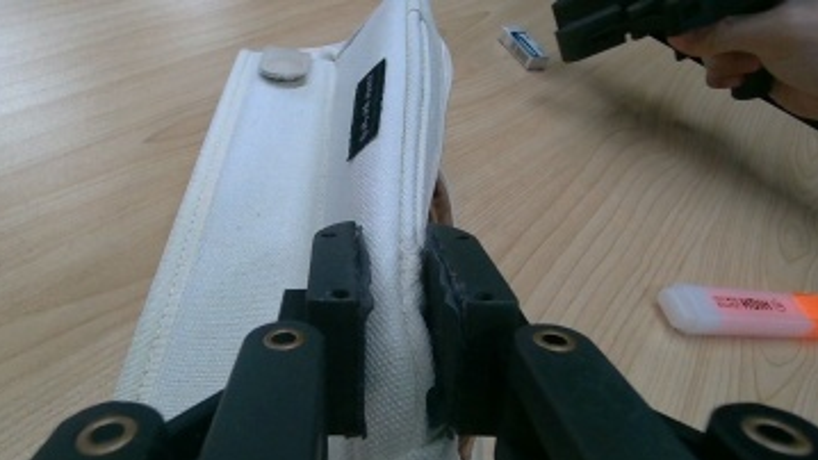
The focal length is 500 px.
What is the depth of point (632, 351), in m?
0.227
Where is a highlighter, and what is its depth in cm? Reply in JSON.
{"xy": [707, 310], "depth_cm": 23.6}
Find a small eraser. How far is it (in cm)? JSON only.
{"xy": [516, 39], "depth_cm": 38.0}
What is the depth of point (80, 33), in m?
0.267
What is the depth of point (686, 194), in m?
0.322
